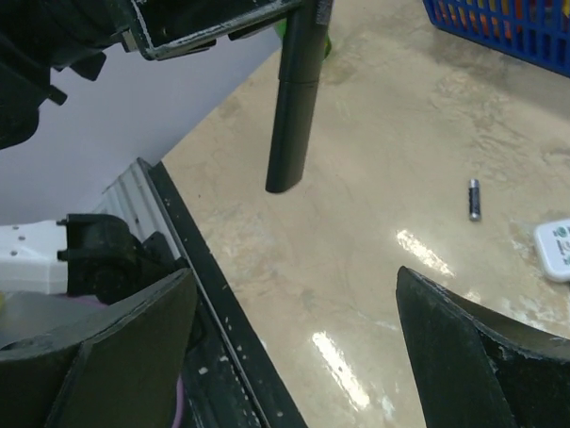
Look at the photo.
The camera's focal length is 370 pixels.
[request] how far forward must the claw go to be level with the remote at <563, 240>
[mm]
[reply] About 99 millimetres.
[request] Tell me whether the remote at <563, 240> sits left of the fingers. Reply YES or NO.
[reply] NO.
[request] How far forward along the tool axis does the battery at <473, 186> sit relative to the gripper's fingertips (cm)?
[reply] 18 centimetres.
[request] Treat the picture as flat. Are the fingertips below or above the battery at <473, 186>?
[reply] In the picture, the fingertips are below the battery at <473, 186>.
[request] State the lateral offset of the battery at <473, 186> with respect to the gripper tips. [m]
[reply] From here, 0.17 metres right.
